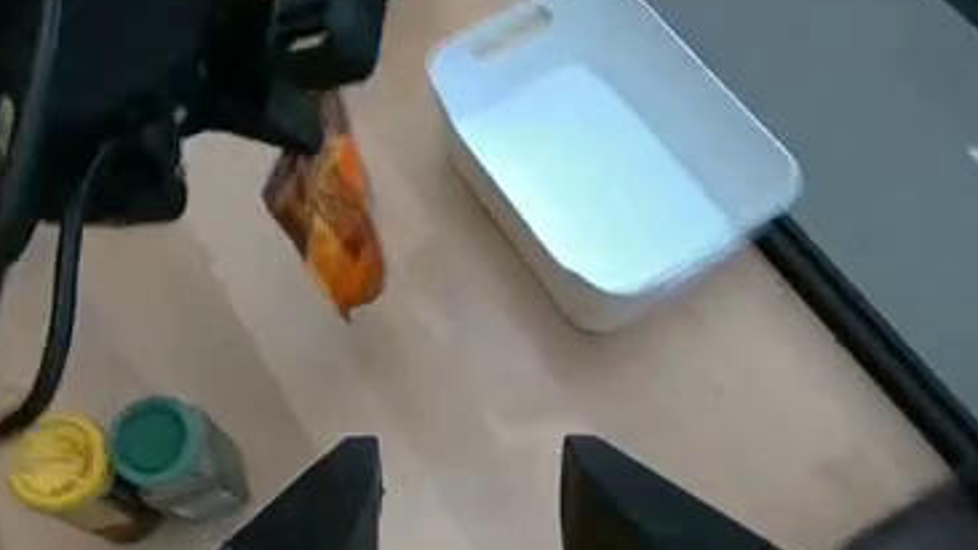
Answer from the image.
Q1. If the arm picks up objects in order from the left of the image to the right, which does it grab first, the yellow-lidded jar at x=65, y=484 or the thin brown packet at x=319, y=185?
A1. The yellow-lidded jar.

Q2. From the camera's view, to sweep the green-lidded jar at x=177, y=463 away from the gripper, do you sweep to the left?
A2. Yes.

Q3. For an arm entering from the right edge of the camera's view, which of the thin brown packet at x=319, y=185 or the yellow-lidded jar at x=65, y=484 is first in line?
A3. The thin brown packet.

